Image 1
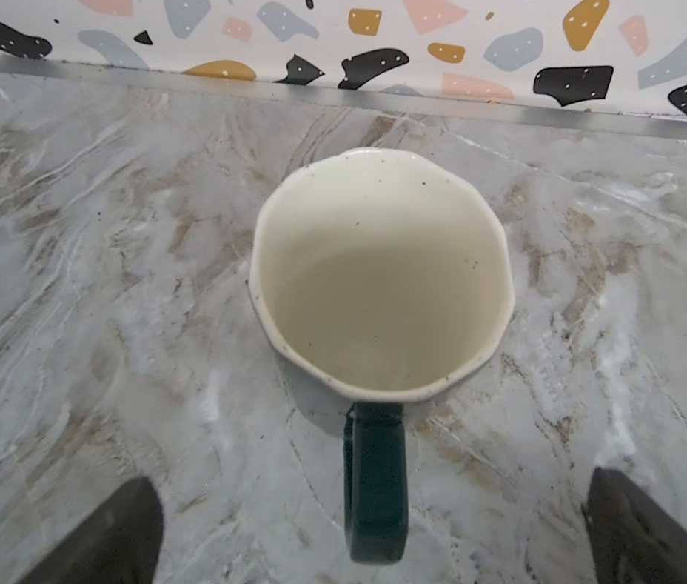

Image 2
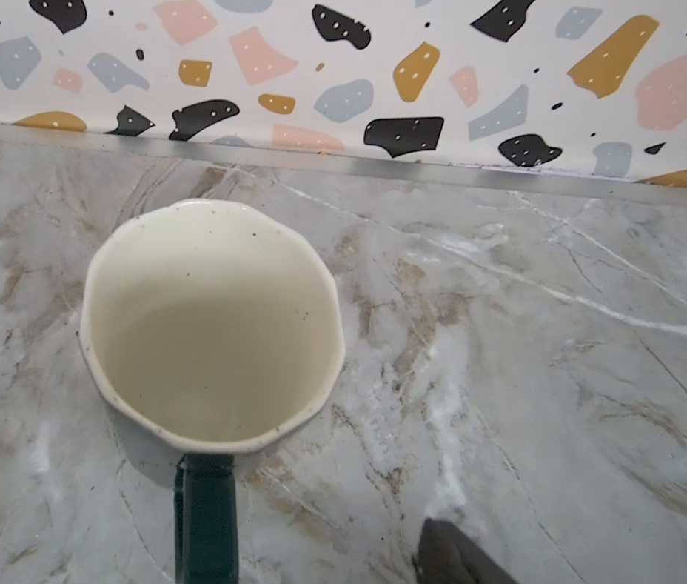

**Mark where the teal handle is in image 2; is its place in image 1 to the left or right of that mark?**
right

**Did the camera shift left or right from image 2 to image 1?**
left

